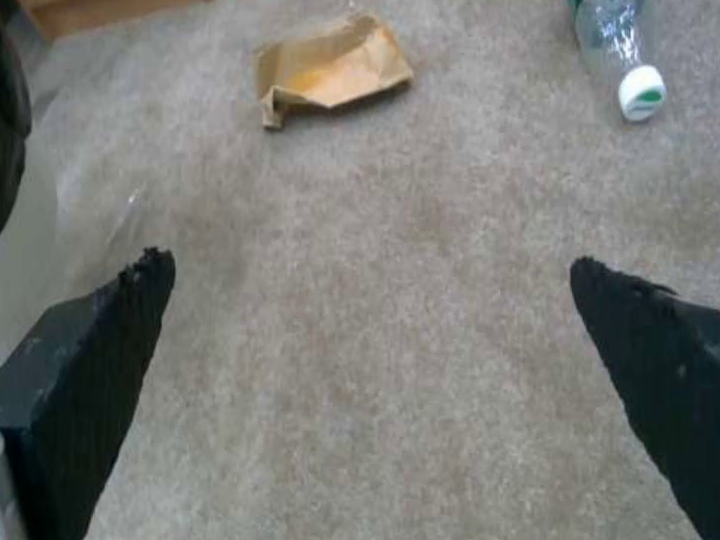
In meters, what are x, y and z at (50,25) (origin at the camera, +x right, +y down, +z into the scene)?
(-0.606, -0.359, 0.912)

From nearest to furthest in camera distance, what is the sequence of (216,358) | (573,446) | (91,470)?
1. (91,470)
2. (573,446)
3. (216,358)

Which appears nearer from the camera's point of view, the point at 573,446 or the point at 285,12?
the point at 573,446

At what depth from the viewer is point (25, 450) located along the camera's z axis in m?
0.069

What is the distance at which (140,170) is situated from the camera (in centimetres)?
62.0

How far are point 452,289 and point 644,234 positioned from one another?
0.145 m

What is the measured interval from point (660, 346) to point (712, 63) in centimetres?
44.4

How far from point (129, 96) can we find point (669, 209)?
0.703 meters

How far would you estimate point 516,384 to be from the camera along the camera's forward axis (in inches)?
13.79

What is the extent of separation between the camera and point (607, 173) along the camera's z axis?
1.356ft

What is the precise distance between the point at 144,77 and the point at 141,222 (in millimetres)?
266

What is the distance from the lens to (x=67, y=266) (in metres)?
0.567

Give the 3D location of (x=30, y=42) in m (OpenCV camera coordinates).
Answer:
(-0.678, -0.351, 0.957)

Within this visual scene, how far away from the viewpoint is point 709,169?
1.274 ft

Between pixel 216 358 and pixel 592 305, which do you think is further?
pixel 216 358

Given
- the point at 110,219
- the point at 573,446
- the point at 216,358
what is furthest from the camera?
the point at 110,219

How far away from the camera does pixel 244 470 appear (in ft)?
1.234

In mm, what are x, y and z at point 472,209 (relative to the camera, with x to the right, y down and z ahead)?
(99, -40, 436)

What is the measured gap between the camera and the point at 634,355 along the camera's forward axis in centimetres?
10.3

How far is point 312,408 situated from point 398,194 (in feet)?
0.581

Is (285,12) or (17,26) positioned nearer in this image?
(285,12)

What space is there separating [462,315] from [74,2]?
2.860 ft

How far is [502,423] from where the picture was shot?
0.340m
